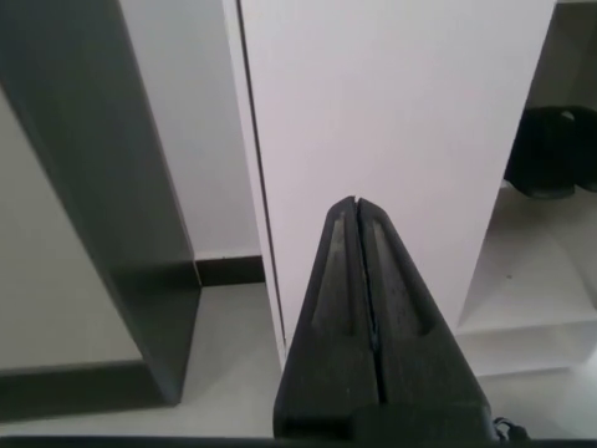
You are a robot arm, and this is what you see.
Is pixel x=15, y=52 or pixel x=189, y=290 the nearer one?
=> pixel x=15, y=52
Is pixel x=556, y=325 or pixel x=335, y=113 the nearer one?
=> pixel x=335, y=113
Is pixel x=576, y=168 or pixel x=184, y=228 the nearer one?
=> pixel x=576, y=168
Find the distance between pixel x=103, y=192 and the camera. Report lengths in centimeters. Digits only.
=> 46.2
